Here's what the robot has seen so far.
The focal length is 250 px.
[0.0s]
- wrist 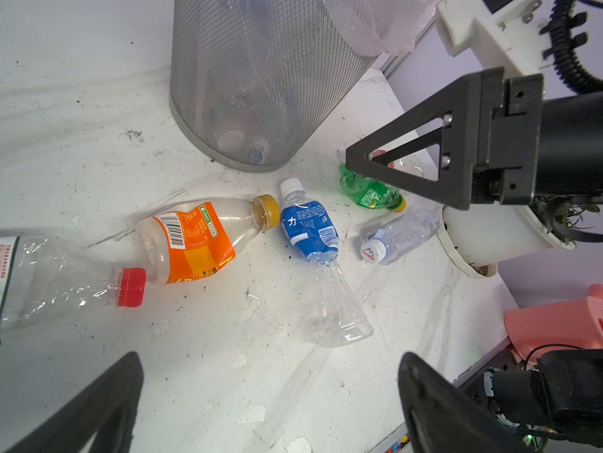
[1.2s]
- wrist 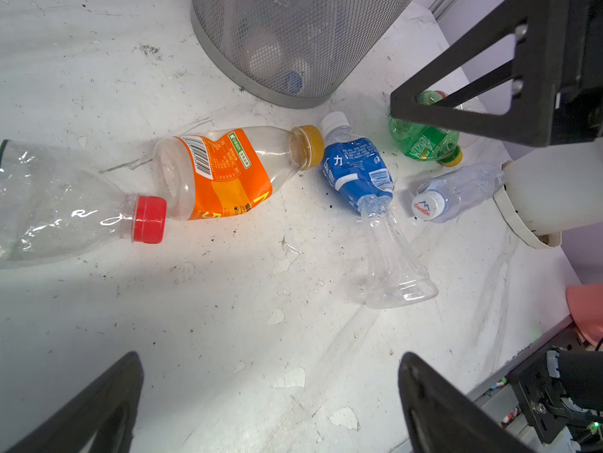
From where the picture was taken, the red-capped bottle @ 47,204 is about 133 millimeters away.
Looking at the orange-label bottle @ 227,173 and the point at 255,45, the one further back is the point at 255,45.
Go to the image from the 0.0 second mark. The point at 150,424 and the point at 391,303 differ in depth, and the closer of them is the point at 150,424.
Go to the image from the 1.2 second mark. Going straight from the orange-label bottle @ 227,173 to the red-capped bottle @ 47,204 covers 122 millimeters.
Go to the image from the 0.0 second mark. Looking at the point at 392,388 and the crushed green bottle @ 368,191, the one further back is the crushed green bottle @ 368,191.
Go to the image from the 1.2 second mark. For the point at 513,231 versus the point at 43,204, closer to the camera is the point at 43,204.
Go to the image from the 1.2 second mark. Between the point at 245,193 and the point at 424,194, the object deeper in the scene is the point at 424,194.
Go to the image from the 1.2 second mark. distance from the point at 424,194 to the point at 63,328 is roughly 367 millimeters
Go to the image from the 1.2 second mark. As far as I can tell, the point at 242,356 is 196 millimeters from the camera.
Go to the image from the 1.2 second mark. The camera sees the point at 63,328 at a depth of 146 millimeters.
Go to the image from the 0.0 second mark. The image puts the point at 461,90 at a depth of 144 millimeters.
